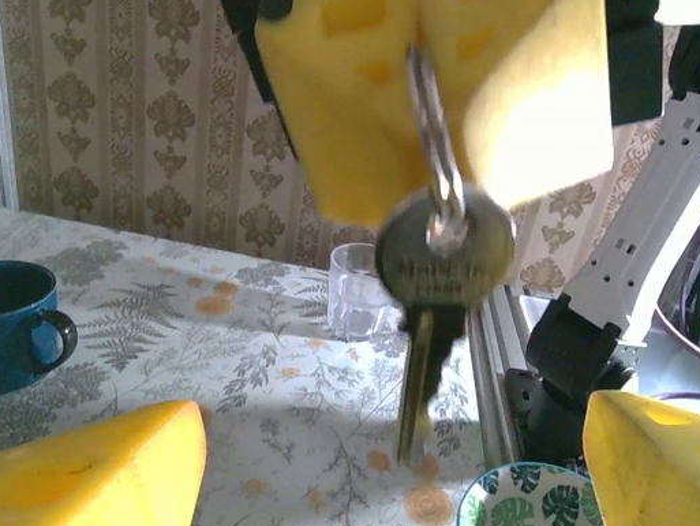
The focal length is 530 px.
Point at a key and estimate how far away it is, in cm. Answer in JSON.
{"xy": [438, 282], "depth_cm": 6.4}
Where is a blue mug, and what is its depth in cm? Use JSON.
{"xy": [7, 335], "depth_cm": 41.9}
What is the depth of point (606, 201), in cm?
72.9
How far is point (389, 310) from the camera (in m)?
0.679
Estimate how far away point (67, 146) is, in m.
0.762
